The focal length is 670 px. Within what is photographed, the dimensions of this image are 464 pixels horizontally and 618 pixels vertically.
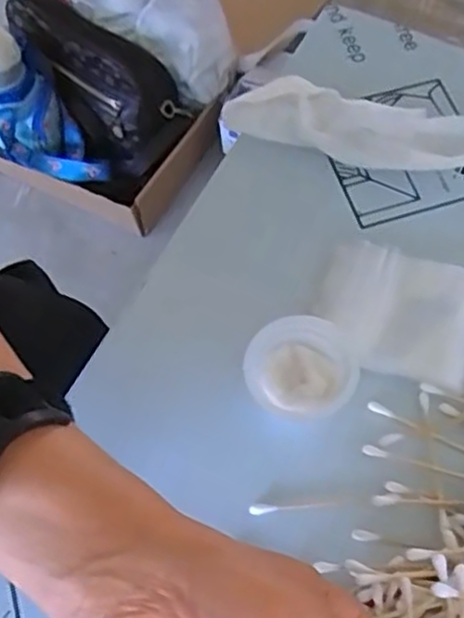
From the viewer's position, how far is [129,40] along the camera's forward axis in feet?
2.990

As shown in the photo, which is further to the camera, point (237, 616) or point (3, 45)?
point (3, 45)

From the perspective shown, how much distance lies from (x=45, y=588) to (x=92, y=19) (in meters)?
0.856

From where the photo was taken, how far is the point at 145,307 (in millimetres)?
634

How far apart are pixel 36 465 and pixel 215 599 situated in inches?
3.35

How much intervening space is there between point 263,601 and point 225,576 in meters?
0.016

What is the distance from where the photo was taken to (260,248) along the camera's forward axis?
549 millimetres

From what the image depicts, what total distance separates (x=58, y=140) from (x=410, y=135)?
25.61 inches

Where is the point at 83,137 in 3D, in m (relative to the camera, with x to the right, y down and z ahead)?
(-0.192, -0.224, 0.948)

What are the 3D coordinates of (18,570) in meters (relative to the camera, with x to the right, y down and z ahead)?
(-0.078, 0.098, 0.250)

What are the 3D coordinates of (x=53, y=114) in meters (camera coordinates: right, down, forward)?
(-0.225, -0.246, 0.921)

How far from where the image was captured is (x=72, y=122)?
94.2 centimetres

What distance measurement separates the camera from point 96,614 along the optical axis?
0.235 metres

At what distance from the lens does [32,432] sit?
261mm

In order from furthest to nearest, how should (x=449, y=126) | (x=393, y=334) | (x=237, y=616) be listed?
(x=449, y=126) → (x=393, y=334) → (x=237, y=616)

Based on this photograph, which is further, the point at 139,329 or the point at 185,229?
the point at 139,329

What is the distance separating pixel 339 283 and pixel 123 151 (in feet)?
2.140

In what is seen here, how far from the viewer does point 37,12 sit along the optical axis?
36.38 inches

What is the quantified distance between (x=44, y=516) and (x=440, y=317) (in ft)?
0.710

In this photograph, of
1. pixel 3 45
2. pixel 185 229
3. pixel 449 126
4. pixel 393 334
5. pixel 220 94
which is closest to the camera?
pixel 393 334

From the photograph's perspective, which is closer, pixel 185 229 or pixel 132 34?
pixel 185 229

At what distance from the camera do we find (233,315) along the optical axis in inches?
23.50

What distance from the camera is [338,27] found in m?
0.467
